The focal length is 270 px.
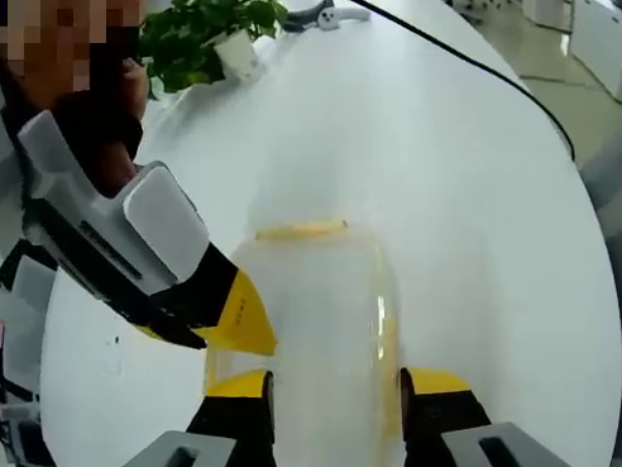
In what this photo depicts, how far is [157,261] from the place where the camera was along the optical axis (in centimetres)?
6.5

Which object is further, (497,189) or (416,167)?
(416,167)

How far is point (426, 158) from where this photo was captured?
9.76 inches

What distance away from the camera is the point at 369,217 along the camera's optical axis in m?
0.240

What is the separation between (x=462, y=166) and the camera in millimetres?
229

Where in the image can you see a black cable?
(467, 58)

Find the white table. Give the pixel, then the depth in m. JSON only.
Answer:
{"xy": [455, 168], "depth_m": 0.230}

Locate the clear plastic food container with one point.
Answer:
(323, 360)

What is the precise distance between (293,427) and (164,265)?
0.597ft

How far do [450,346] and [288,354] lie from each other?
129 millimetres

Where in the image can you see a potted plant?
(195, 31)

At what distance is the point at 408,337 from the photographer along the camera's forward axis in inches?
7.03

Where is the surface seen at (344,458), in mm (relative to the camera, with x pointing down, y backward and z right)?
(169, -148, 21)

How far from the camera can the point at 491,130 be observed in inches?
9.26

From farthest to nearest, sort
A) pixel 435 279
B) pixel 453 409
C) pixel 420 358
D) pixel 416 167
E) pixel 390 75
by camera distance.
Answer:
pixel 390 75 → pixel 416 167 → pixel 435 279 → pixel 420 358 → pixel 453 409

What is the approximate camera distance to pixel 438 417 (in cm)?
6.0

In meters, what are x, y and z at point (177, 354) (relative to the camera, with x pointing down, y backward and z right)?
(0.129, -0.246, -0.149)

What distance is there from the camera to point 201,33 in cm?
38.6

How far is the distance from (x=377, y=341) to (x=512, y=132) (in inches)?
10.56

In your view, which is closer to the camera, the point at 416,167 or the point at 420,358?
the point at 420,358

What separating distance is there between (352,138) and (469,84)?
19.6 cm
